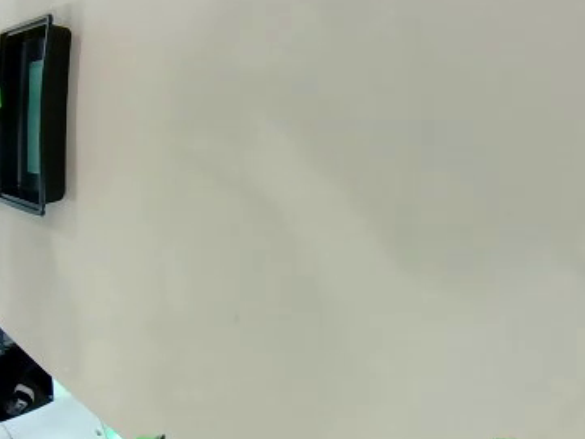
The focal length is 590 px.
pixel (405, 28) z-depth: 10.8 in
pixel (493, 21) depth value: 9.6 in
pixel (326, 263) depth estimate: 12.7 in
pixel (248, 425) distance from lens: 15.1 in
farther one between pixel (396, 17) and pixel (558, 247): Pixel (396, 17)
camera range to pixel (503, 362): 10.0 in
pixel (248, 425) / pixel (405, 28) distance: 10.9 in
3D dist pixel (326, 263) to pixel (493, 21): 6.2 in
